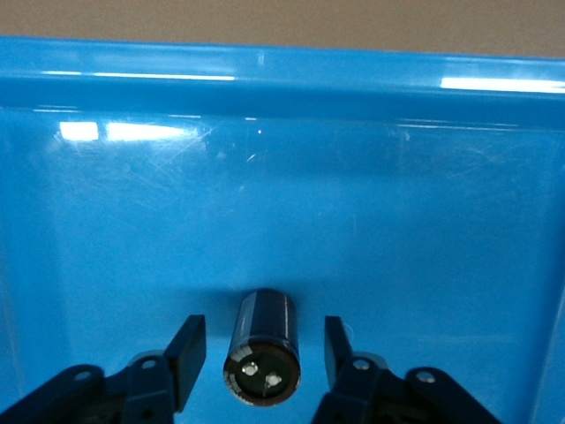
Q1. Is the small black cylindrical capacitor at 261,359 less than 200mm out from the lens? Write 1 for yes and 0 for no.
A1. 1

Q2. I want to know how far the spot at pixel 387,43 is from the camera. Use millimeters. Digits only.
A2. 146

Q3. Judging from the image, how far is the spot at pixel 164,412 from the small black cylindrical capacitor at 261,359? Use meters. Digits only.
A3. 0.05

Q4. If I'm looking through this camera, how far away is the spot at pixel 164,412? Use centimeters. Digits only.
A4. 8

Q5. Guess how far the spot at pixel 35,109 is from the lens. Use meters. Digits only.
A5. 0.15

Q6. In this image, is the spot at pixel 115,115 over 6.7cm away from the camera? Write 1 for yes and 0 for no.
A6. 1

